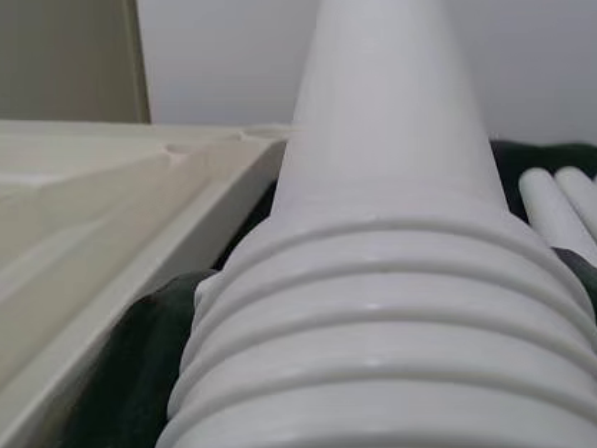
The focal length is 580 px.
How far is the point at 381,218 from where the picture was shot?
0.201ft

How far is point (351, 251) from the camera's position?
60mm

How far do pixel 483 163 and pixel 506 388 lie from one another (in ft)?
0.123

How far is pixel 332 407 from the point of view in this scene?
5.6 cm

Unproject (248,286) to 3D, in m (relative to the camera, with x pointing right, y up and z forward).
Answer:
(-0.005, -0.007, 0.063)

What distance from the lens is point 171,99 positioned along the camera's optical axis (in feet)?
1.982

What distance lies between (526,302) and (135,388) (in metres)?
0.043

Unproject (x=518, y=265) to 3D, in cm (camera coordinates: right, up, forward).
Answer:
(2.4, -0.4, 6.2)

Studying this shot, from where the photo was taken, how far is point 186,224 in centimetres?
30.0

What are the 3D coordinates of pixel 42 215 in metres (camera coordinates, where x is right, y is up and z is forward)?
(-0.152, 0.005, 0.350)

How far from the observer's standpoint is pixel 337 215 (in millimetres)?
63

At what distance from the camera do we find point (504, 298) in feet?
0.199

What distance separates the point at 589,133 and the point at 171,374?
52.5cm

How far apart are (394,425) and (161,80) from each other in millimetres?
590

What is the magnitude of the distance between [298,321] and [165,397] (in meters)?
0.018

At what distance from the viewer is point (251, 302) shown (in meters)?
0.063

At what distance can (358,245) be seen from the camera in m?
0.061
